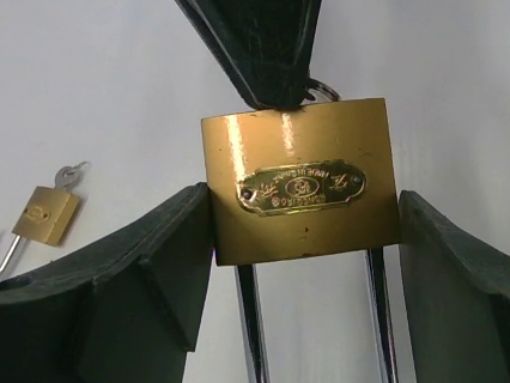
How wide is the brass padlock at x=301, y=180, so I know how far to open the claw?

roughly 54 millimeters

What's the distance from my viewpoint to the brass padlock at x=301, y=180?

roughly 136 millimeters

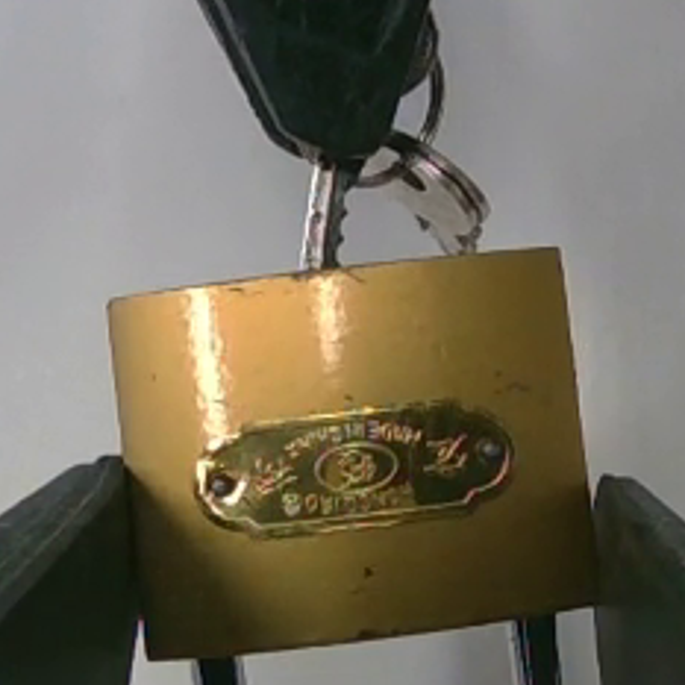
How wide is the larger padlock at x=354, y=457, so I know how far to open the claw?

roughly 54 millimeters

What's the distance from my viewpoint to the larger padlock at x=354, y=457?

roughly 136 millimeters

